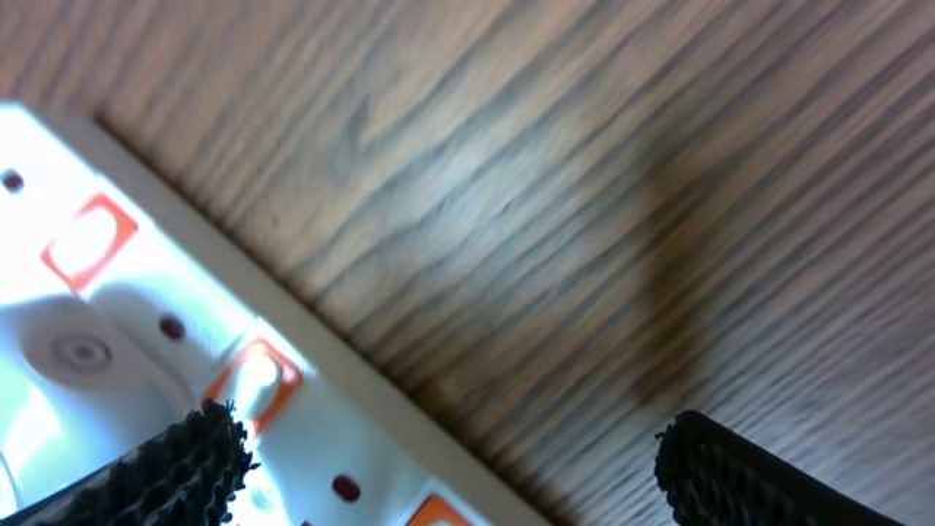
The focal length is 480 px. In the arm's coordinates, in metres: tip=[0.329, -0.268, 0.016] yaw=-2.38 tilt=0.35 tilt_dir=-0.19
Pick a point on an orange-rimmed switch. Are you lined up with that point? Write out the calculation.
Orange-rimmed switch: pixel (79, 253)
Where the gripper would land: (484, 383)
Error right in the image ~ -0.094 m
Error up in the image ~ 0.033 m
Image right, in the arm's axes = (cos(yaw), sin(yaw)) = (cos(-2.38), sin(-2.38)) = (-0.724, -0.690)
Image up, in the arm's axes = (-sin(yaw), cos(yaw)) = (0.690, -0.724)
Move = error right * image right + error up * image up = -0.094 * (-0.724, -0.690) + 0.033 * (0.690, -0.724) = (0.091, 0.041) m
Target = tip + move = (0.329, -0.268) + (0.091, 0.041) = (0.420, -0.227) m
Length of the move = sqrt(0.091**2 + 0.041**2) = 0.100 m
Lined up (within 0.02 m)? 0.100 >= 0.02, so no
